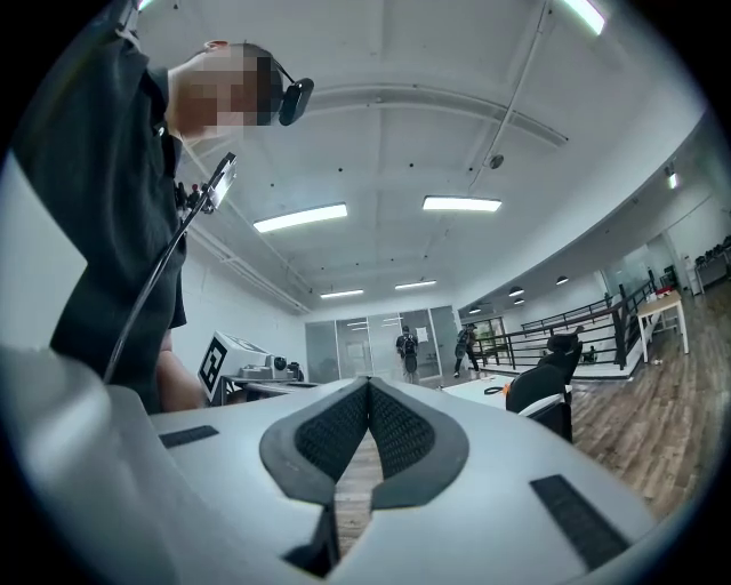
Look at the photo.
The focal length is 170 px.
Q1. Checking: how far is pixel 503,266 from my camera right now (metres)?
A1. Pixel 503,266 sits about 3.38 m away.

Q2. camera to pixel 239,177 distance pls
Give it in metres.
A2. Roughly 1.85 m.

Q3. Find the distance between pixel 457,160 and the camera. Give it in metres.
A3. 2.07 m.

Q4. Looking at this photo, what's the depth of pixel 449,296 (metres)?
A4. Around 5.72 m.

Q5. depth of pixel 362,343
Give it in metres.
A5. About 5.33 m from the camera.

